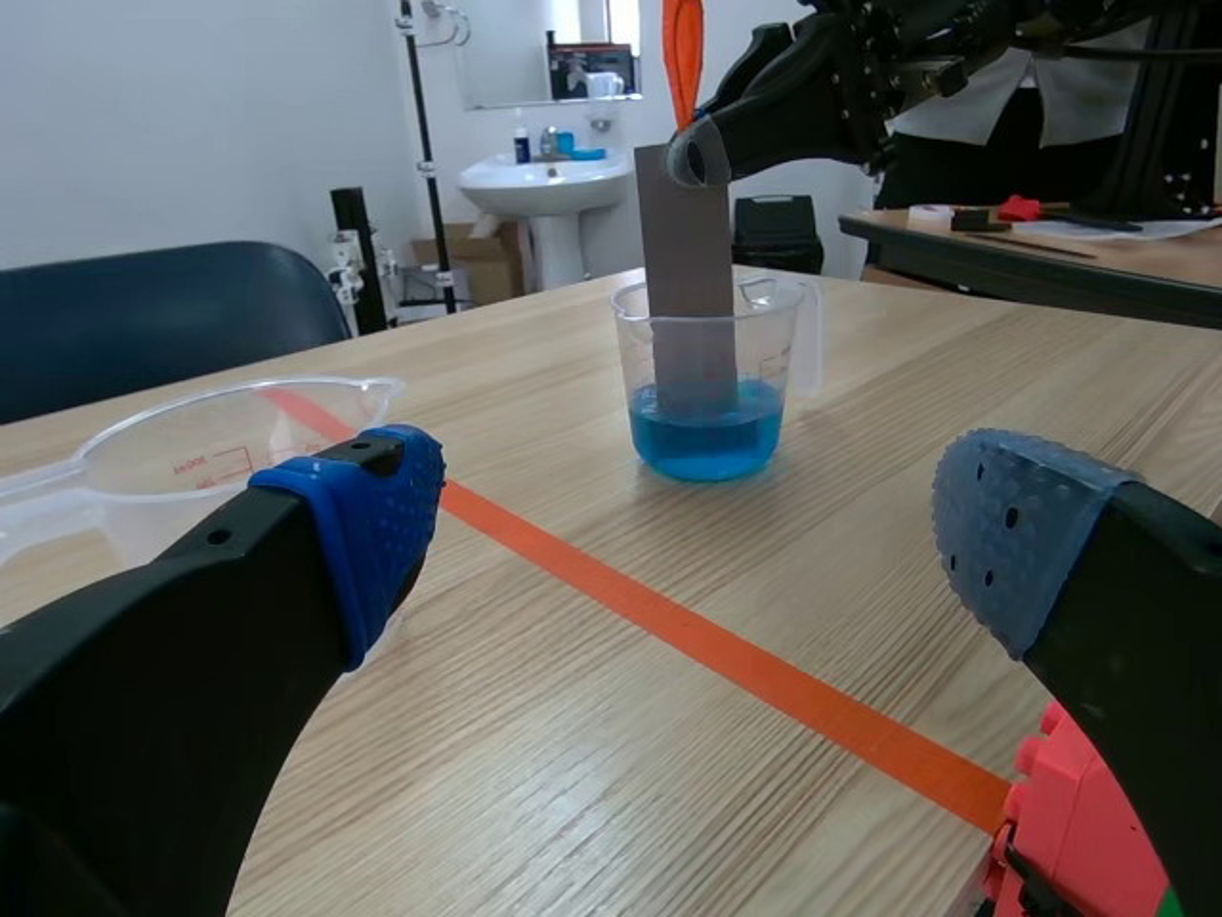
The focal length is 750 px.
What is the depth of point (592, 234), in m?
2.702
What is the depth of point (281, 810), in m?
0.206
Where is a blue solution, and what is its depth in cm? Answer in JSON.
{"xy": [722, 447], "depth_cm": 36.3}
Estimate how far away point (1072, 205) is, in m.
1.059
